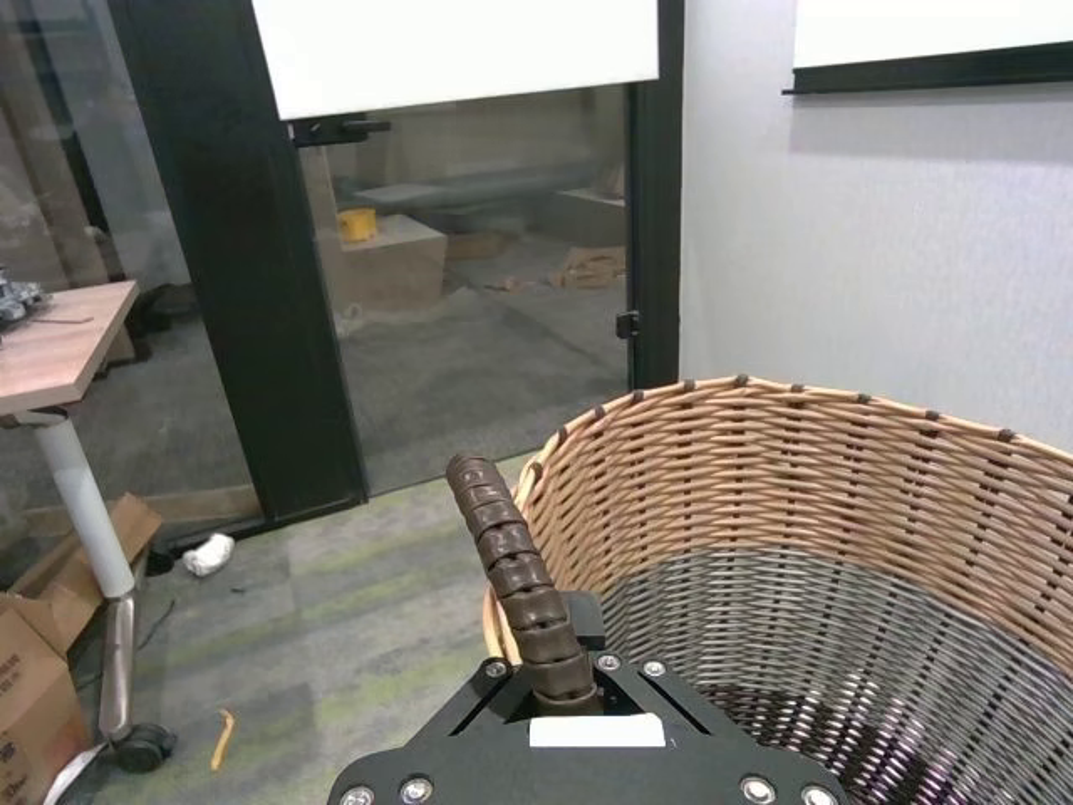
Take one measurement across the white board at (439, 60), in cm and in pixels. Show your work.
Real size ≈ 96.6 cm
Endpoints: (267, 60), (656, 60)
Apparent size = 656 − 267 = 389 px
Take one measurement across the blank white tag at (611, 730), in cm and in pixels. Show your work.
Real size ≈ 1.8 cm
Endpoints: (530, 730), (663, 730)
Apparent size = 663 − 530 = 133 px
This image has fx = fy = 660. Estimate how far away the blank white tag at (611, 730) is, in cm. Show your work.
Distance from the camera = focal length × real size / apparent size = 660 × 1.8 / 133 = 8.9 cm
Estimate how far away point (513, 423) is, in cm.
203.2
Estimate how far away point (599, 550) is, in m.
0.291
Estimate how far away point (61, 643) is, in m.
1.106
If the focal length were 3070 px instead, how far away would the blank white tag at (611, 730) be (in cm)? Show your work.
Distance from the camera = focal length × real size / apparent size = 3070 × 1.8 / 133 = 41.5 cm
